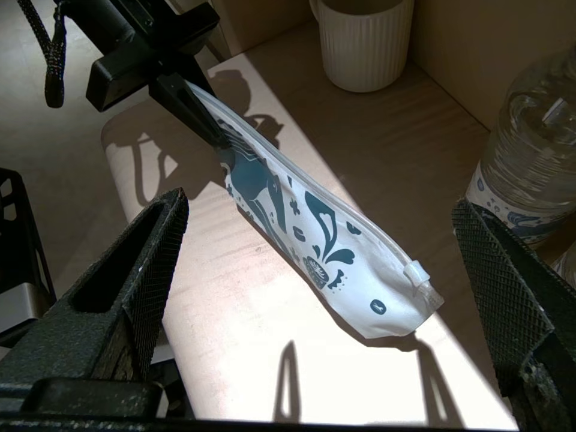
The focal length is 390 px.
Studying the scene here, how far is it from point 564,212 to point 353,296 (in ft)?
0.492

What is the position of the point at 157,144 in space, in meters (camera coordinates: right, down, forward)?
(-0.151, -0.082, 0.449)

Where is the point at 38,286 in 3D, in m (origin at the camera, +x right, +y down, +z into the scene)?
(-0.325, 0.092, 0.503)

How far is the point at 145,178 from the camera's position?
1.398 feet

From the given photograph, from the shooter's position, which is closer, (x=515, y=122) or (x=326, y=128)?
(x=515, y=122)

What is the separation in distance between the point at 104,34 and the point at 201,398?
0.281 meters

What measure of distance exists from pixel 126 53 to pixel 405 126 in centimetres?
26.7

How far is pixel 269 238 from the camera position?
35.6 cm

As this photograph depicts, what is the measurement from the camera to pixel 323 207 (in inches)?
8.97

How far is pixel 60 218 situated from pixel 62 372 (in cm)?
163.1

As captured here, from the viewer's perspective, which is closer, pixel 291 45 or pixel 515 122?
pixel 515 122

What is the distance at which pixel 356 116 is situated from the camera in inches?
16.43

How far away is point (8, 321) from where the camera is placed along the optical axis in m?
0.469

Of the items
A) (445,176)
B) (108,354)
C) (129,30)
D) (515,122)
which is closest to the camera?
(108,354)

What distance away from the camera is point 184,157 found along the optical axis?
1.414 feet

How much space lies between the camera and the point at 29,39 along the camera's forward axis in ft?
7.191

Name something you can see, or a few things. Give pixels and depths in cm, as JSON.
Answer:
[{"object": "bag", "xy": [324, 240], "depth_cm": 23.7}]

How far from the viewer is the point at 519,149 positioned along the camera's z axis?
0.219 meters
